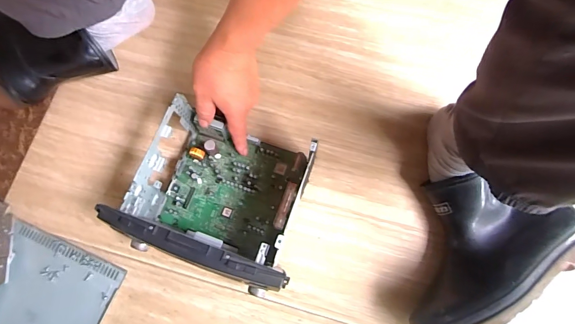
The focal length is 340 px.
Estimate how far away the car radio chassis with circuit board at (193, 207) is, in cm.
41.5
